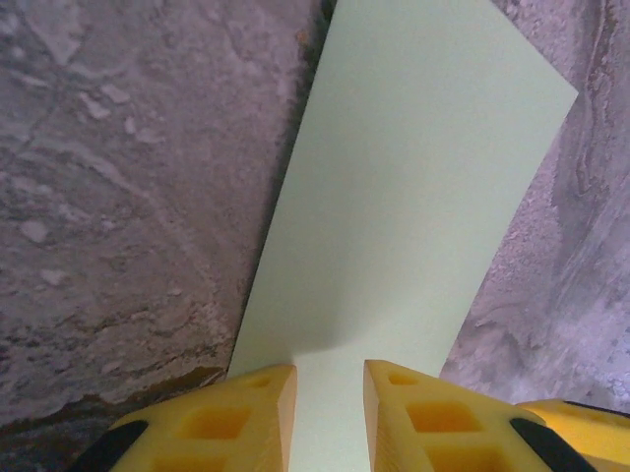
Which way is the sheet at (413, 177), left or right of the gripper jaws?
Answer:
right
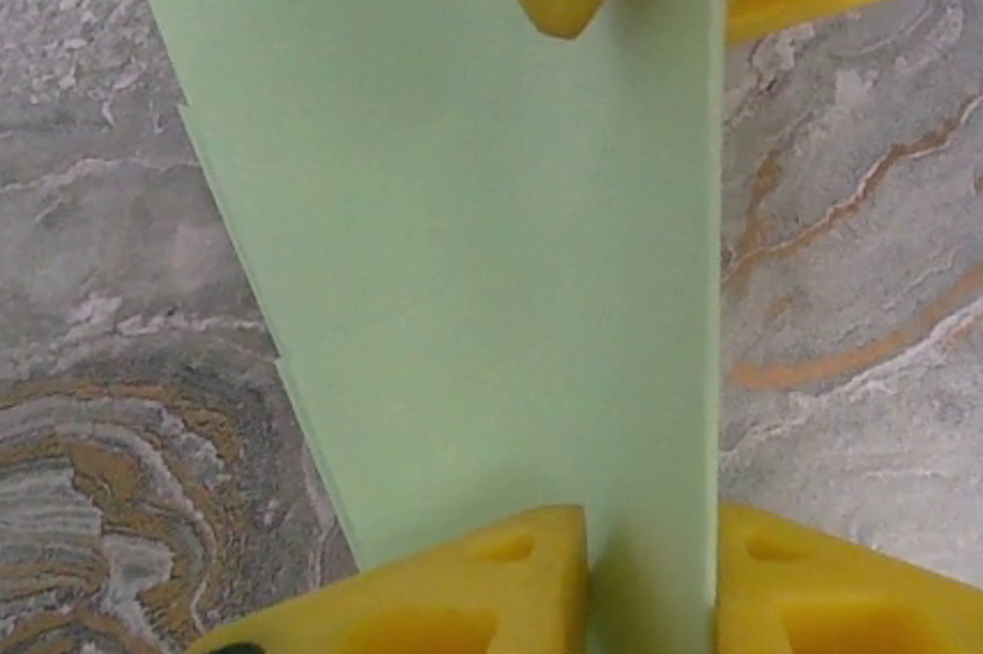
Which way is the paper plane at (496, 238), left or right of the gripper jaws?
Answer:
left
